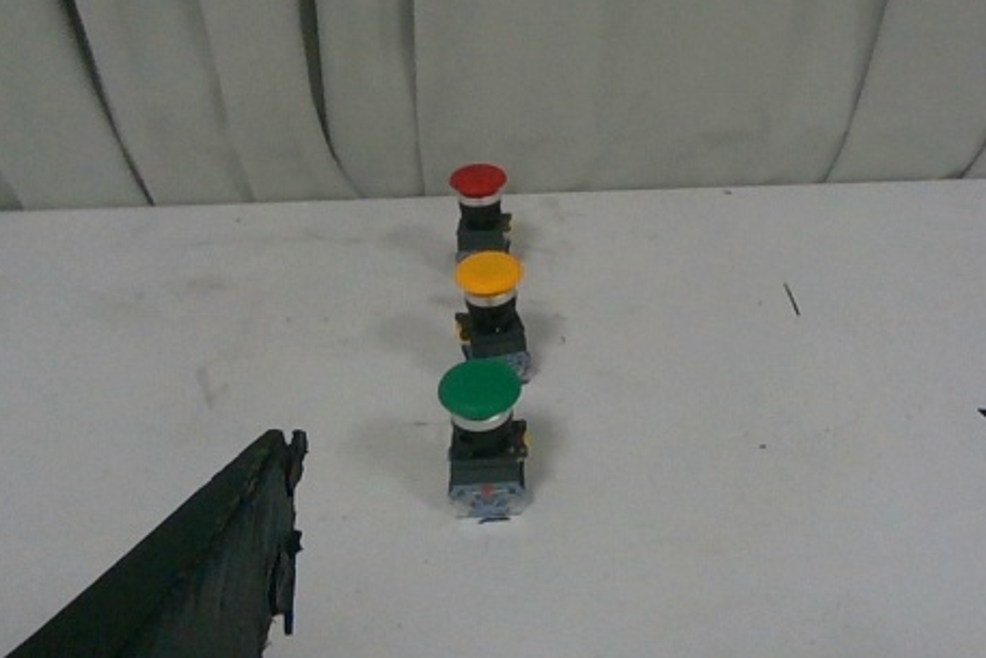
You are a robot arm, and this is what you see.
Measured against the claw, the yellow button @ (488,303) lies left.
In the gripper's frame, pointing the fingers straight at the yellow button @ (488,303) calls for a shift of 3.9cm to the left and 19.7cm down.
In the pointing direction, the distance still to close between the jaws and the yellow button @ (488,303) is 31.8cm.
